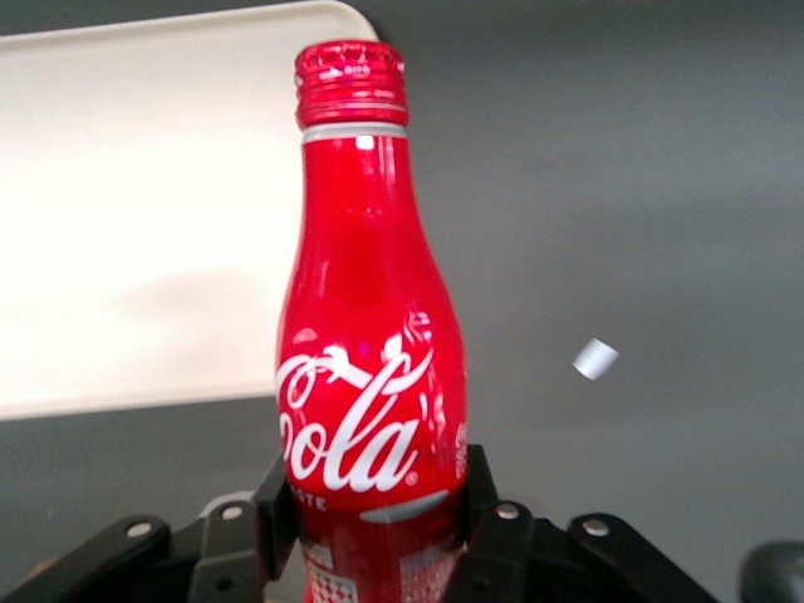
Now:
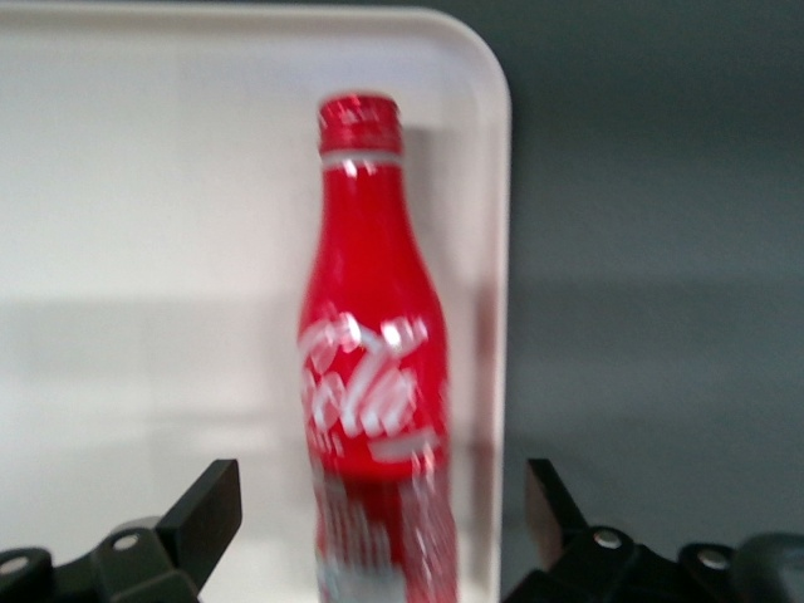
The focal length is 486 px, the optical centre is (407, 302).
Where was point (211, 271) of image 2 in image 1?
[230, 173]
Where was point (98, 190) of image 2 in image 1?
[161, 133]
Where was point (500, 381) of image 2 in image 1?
hidden
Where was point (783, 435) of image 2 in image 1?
[584, 240]
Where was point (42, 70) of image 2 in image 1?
[120, 67]
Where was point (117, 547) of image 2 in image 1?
on the gripper
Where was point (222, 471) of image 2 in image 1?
on the gripper
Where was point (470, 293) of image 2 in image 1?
hidden
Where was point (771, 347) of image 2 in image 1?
[571, 185]
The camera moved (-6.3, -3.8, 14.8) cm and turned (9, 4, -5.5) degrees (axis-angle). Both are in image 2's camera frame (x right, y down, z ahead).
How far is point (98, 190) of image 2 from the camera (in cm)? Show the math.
Match in image 1: (161, 133)
Lens distortion: small
Without the rotation = (161, 133) rotated by (-9, -4, 5.5) degrees = (143, 186)
Parallax in x = 143 - 98 = 45 px
Pixels from centre = 143 - 407 = -264 px
Depth = (focal length * move right - pixels from centre * move ahead) / parallax = (486 * (-6.3) - (-264) * 14.8) / 45 = (-3061.8 - (-3907.2)) / 45 = 845.4 / 45 = 18.8 cm
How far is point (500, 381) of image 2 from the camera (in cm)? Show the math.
Match in image 1: hidden, so can't triangulate
Estimated depth ~ 20.3 cm
